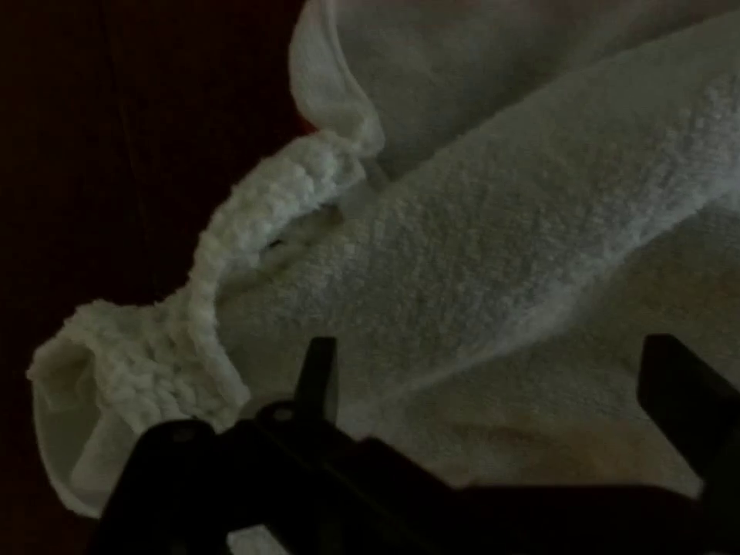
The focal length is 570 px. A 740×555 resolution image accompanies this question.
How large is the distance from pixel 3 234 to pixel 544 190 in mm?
249

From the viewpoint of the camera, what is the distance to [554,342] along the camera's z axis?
195 millimetres

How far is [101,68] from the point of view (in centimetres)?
24.6

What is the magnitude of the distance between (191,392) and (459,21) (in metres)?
0.155

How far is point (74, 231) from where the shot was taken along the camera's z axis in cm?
26.4

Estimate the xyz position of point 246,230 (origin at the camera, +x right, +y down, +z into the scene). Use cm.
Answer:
(-3.7, -1.4, 17.0)

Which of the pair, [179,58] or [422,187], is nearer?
[422,187]

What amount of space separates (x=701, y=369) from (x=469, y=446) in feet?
0.326

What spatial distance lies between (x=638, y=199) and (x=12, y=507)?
0.334 metres

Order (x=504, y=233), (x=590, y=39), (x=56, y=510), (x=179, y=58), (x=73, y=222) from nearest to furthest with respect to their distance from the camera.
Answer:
(x=504, y=233) < (x=590, y=39) < (x=179, y=58) < (x=73, y=222) < (x=56, y=510)

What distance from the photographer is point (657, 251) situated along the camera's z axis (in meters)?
0.181

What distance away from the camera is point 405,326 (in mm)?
182

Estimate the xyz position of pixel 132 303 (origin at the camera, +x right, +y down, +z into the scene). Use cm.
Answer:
(-10.9, 1.2, 26.3)

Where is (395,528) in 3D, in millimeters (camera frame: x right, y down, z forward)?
(4, 35, 79)

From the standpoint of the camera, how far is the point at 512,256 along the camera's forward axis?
169 mm

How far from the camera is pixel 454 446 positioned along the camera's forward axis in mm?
212

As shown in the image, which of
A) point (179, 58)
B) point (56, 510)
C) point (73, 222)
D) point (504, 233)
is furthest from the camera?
point (56, 510)

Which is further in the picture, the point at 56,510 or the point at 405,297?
the point at 56,510

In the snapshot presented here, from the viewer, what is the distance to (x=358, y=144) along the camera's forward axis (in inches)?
7.14

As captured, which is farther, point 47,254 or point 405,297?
point 47,254

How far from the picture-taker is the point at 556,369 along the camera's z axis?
0.198m

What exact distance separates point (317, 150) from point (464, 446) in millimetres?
121

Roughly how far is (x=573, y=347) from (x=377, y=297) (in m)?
0.073
